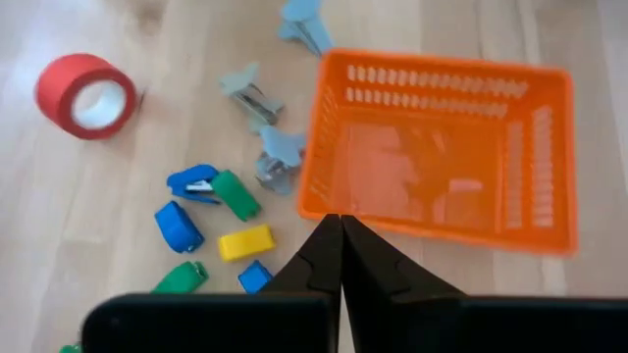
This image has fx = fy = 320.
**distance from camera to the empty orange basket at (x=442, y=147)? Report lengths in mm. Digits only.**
240

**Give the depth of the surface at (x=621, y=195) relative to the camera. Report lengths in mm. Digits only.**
223

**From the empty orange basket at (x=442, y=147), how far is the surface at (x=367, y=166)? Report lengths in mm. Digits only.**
58

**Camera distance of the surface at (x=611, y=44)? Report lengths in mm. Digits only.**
250

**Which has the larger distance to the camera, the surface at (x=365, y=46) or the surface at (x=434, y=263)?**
surface at (x=365, y=46)

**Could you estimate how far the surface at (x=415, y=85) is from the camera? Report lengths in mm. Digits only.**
221

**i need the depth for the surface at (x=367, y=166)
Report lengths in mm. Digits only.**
242

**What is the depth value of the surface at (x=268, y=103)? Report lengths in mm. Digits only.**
259

